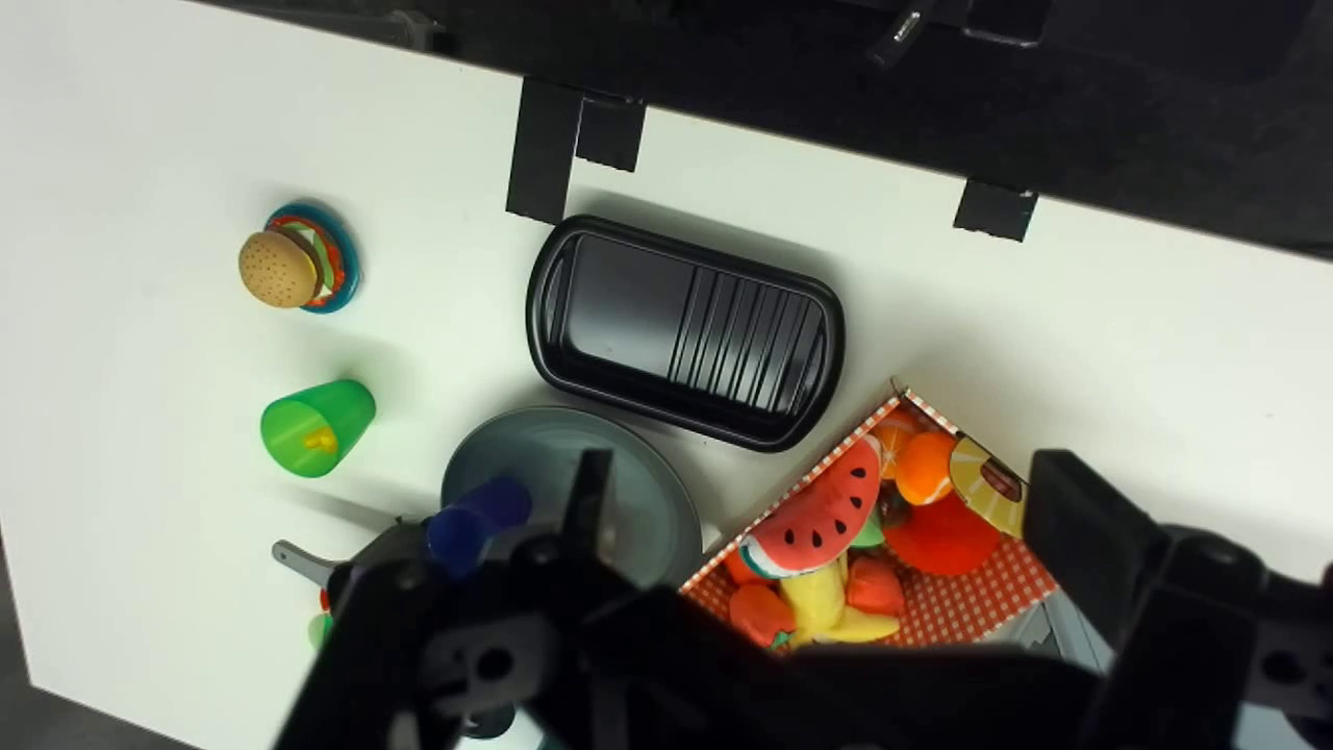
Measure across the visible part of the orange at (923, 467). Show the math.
Actual size ≈ 5.3 cm
Edge pixels: (921, 505), (926, 432)
Size in the image = √((926 − 921)² + (505 − 432)²) = 73 px
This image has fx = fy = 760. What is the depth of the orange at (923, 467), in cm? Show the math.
Depth = focal length × actual size ÷ size in the image = 760 × 5.3 ÷ 73 = 55.2 cm
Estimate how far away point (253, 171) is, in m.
0.680
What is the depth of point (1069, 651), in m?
0.627
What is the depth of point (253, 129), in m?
0.664
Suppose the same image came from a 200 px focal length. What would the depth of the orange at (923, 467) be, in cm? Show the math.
Depth = focal length × actual size ÷ size in the image = 200 × 5.3 ÷ 73 = 14.5 cm
